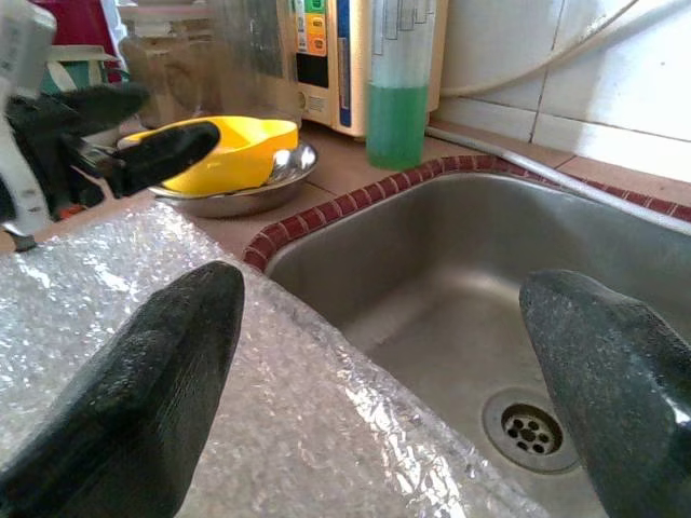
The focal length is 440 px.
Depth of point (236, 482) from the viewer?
It's about 15 cm away.
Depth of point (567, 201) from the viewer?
It's about 41 cm away.
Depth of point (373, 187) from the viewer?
It's about 41 cm away.
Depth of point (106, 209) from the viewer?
It's about 37 cm away.
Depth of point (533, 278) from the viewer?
It's about 10 cm away.
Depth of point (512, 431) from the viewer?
It's about 37 cm away.
